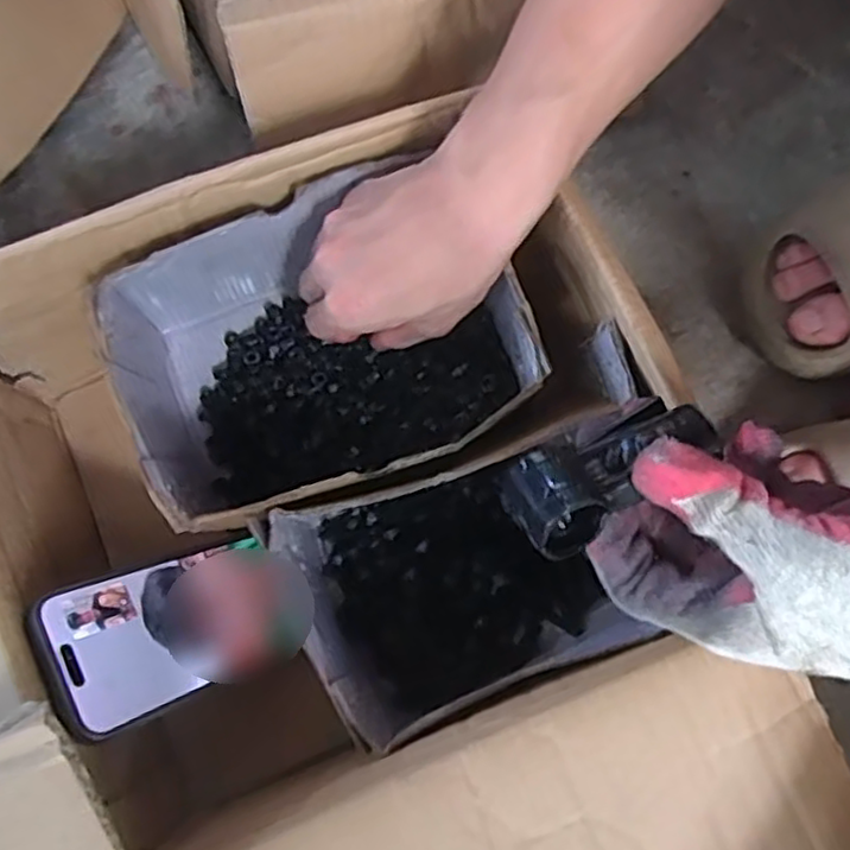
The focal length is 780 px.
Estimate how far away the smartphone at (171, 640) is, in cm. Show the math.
Edges: (44, 683), (302, 572)
Real size across the view ≈ 14.0 cm
Size in pixels = √((302 − 44)² + (683 − 572)²) = 281 px
Distance = focal length × real size ÷ size in pixels = 780 × 14.0 ÷ 281 = 38.9 cm
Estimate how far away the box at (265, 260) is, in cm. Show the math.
Edges: (123, 415), (512, 268)
Real size across the view ≈ 23.3 cm
Size in pixels = √((512 − 123)² + (415 − 268)²) = 416 px
Distance = focal length × real size ÷ size in pixels = 780 × 23.3 ÷ 416 = 43.7 cm
